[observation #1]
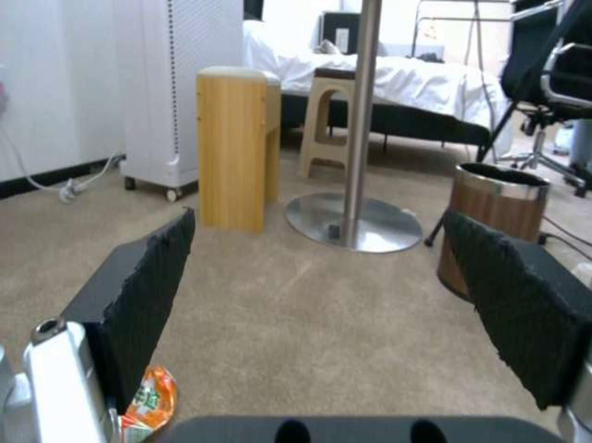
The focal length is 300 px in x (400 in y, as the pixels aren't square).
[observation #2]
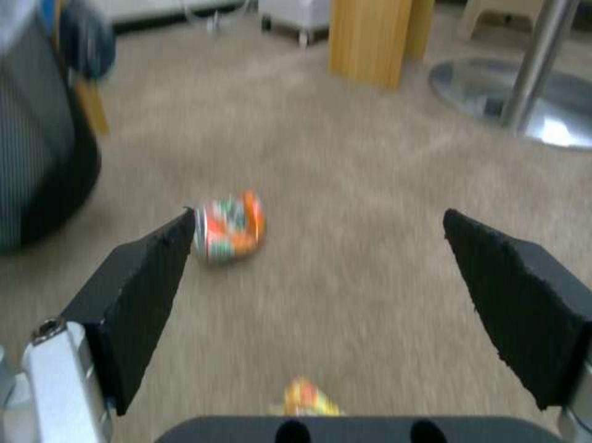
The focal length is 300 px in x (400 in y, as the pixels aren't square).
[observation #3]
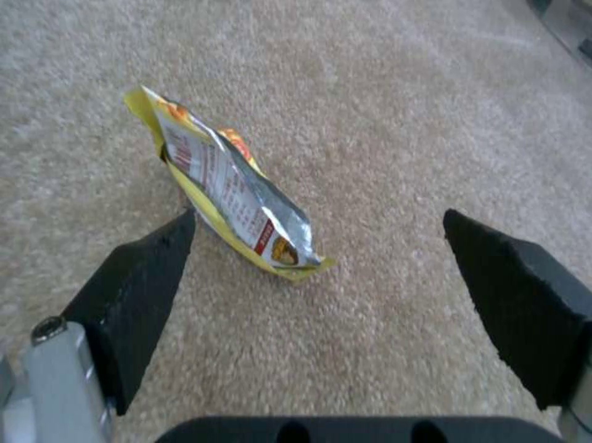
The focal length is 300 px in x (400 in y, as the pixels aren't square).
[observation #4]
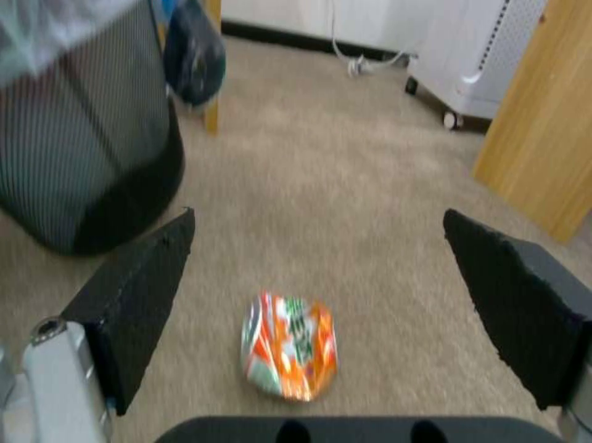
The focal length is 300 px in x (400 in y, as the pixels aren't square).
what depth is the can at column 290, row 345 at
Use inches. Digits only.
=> 12.6
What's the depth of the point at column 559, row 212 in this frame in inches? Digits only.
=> 25.4
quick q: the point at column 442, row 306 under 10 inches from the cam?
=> nope
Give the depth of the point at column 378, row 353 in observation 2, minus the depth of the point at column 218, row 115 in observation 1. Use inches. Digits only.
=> -25.9
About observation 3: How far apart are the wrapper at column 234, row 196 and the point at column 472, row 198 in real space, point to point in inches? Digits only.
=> 9.6
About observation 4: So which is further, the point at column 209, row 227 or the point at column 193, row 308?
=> point at column 209, row 227
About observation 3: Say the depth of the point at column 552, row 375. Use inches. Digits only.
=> 3.0
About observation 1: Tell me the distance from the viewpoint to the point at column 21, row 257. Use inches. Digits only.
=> 34.9
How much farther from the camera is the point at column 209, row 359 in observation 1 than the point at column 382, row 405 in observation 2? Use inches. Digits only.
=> 10.4
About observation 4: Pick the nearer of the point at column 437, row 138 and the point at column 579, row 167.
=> point at column 579, row 167
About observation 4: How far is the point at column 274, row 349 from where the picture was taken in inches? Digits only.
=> 12.0
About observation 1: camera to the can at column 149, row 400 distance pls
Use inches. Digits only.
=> 18.2
